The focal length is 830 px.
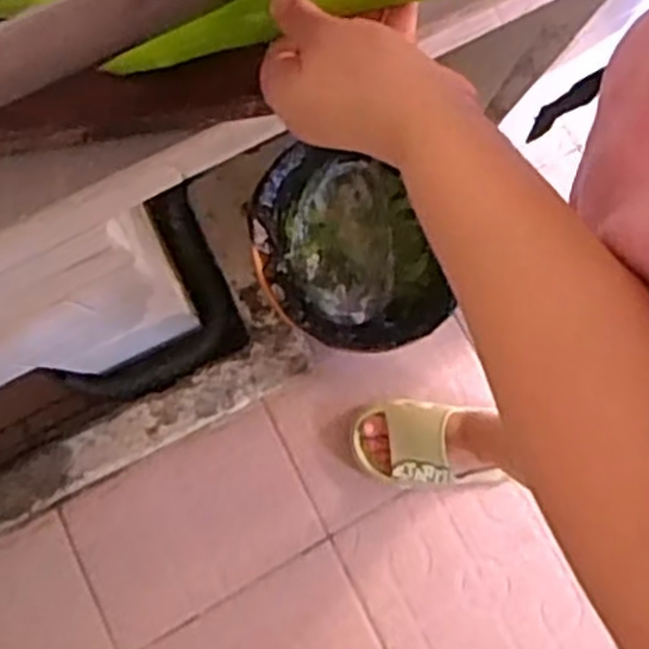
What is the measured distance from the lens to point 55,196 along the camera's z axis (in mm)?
435

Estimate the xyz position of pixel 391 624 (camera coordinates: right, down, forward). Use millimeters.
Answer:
(86, 360, 1151)

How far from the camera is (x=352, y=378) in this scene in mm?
1207

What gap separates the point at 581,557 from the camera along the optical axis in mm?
283

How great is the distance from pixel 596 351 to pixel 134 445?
2.746ft

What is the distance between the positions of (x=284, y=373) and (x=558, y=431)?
784 mm

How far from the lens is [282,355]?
1.06 meters

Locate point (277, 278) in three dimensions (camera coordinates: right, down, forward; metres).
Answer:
(-0.053, -0.057, 0.944)

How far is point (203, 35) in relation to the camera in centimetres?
38.7

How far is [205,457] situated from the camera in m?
1.17

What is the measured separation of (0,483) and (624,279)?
90.2cm

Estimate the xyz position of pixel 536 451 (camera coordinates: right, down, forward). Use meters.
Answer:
(0.071, 0.040, 0.292)

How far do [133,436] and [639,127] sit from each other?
846 millimetres

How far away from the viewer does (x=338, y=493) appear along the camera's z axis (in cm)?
116.7

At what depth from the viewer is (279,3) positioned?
0.38 m

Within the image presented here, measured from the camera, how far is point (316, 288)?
3.323 feet
